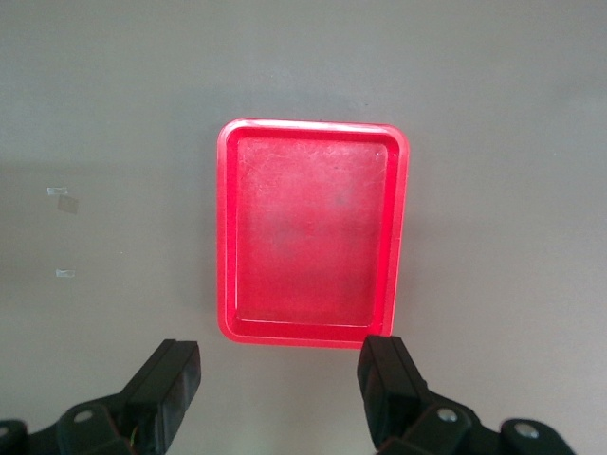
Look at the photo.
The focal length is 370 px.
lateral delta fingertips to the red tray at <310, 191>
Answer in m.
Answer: 0.021 m right
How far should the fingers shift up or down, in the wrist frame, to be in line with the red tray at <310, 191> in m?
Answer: 0.070 m up
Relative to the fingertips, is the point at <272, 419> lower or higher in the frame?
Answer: lower
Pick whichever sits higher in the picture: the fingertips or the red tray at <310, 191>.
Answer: the red tray at <310, 191>
